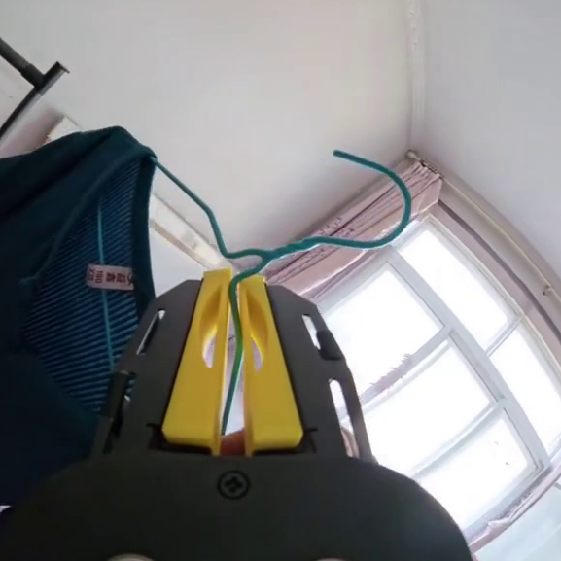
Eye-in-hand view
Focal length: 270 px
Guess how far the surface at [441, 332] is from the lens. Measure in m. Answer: It's roughly 2.231 m from the lens.
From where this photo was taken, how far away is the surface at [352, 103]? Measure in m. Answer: Estimated at 1.658 m.
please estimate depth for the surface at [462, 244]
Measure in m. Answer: It's 2.313 m away.
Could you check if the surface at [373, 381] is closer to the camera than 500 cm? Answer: Yes.
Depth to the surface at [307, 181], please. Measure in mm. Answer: Its depth is about 1938 mm.
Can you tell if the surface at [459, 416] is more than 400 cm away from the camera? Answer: No.
